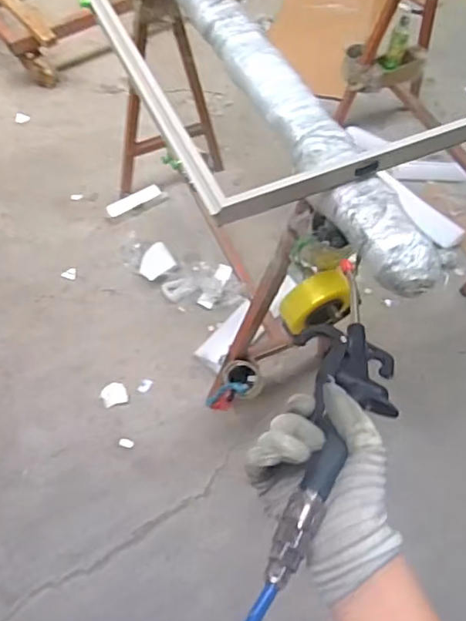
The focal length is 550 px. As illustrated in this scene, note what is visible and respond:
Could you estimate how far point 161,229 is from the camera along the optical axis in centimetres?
179.6

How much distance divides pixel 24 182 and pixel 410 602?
1.903 metres

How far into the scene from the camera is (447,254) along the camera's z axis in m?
1.783

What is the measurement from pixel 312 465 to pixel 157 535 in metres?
1.074

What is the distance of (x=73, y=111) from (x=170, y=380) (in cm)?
121.1

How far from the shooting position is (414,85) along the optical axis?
81.16 inches

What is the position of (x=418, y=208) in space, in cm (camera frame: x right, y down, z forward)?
(59.5, -32.9, 179.0)

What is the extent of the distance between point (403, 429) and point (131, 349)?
871 mm

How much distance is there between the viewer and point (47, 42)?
2022 mm

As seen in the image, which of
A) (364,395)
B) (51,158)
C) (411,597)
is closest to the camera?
(411,597)

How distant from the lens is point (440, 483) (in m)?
1.614

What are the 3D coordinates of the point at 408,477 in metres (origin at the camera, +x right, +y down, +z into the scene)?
(0.525, 0.500, 1.685)

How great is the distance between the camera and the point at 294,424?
404 mm

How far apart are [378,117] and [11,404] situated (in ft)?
5.293

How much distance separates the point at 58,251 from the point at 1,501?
79.3 centimetres

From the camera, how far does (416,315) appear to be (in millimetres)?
1736

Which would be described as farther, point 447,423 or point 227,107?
point 227,107

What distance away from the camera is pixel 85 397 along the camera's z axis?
1.529 meters

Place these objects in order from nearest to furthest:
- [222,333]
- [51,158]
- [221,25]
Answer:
[221,25], [222,333], [51,158]

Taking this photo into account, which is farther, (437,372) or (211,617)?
(437,372)

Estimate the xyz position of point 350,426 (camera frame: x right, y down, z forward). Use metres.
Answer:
(0.084, 0.083, 0.401)

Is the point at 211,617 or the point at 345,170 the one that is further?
the point at 211,617

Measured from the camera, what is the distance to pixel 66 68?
2191 mm
